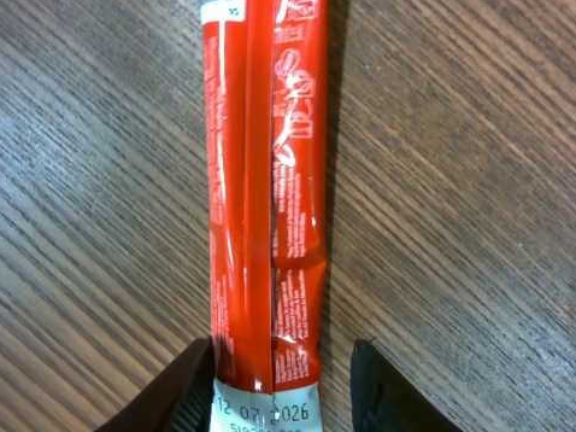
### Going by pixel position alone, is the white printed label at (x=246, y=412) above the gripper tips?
no

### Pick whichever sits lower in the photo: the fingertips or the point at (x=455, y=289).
the fingertips

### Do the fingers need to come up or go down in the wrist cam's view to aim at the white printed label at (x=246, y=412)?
down

